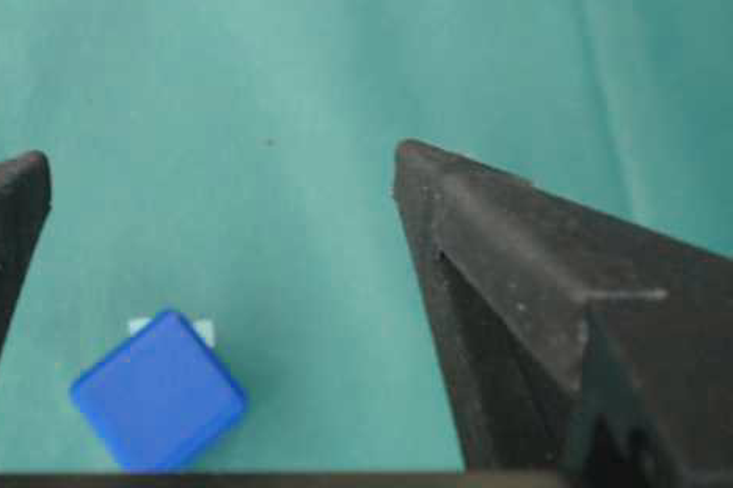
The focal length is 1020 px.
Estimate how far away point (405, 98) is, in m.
0.36
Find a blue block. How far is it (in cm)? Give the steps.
Position in the image: (160, 391)
Opposite edges: (105, 441), (214, 356)
Size in the image = √((214 - 105)² + (441 - 356)²) = 138 px
Physical size ≈ 3.7 cm
Depth = focal length · physical size / size in the image = 1020 · 3.7 / 138 = 27.3 cm
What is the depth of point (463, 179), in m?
0.13
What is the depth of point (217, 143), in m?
0.35
